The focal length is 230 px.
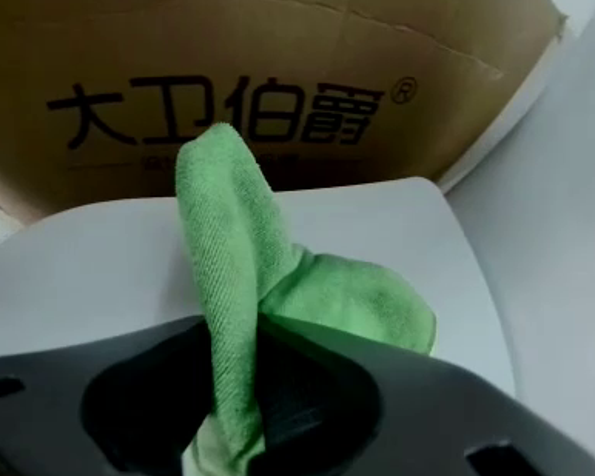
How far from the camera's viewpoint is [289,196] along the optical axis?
16.7 cm

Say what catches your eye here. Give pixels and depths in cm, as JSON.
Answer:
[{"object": "green cloth", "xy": [247, 288], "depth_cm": 9.6}, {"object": "white toilet lid", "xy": [87, 265], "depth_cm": 10.7}, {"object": "large cardboard box", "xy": [210, 36], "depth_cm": 12.5}]

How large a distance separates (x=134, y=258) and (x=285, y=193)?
11.2 centimetres

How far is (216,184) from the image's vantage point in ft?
0.301

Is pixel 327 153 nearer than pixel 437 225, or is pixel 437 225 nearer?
pixel 437 225

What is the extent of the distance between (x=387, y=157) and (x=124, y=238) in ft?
1.053

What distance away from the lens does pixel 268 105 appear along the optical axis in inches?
7.82

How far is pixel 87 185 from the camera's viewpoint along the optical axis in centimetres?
20.8

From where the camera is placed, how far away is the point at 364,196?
0.582 feet

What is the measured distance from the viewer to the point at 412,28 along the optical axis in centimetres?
15.1

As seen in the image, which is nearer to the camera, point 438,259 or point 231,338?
point 231,338

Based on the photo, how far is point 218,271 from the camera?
0.092 meters

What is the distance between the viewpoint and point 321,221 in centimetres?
16.4

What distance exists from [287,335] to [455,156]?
15.64 inches

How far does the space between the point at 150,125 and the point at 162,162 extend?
5.1 cm

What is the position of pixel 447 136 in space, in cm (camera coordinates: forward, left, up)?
(29.2, -21.5, 13.2)

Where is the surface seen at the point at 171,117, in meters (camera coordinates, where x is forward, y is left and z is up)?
(0.176, 0.114, 0.112)

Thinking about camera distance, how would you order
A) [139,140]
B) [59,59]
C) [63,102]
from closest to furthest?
1. [59,59]
2. [63,102]
3. [139,140]
